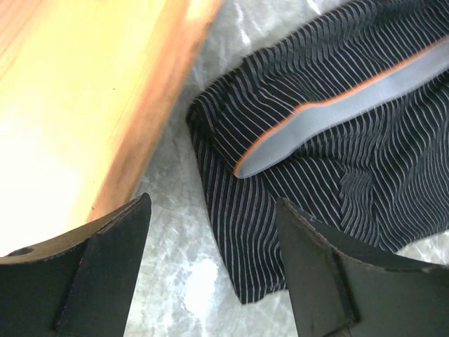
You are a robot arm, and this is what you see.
How far is the fabric at x=370, y=175 in front of your fingers, counting only the direction they point, in cm?
=> 6.2 centimetres
left or right for the fabric at x=370, y=175
=> right
